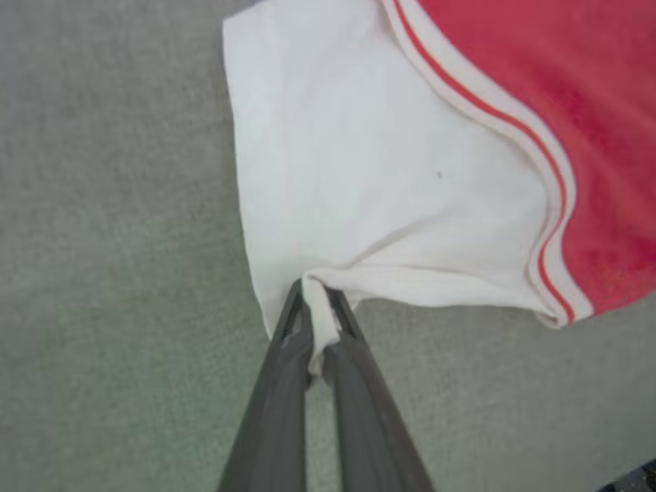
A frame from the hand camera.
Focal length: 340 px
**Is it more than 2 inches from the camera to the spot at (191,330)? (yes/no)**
yes

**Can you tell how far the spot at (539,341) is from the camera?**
roughly 6.2 inches

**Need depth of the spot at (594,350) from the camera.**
roughly 6.5 inches

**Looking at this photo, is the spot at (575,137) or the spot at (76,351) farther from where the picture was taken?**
the spot at (575,137)

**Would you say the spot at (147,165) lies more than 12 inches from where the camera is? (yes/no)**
no

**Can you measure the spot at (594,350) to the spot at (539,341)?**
roughly 1.3 inches

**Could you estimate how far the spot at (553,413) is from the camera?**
roughly 6.4 inches

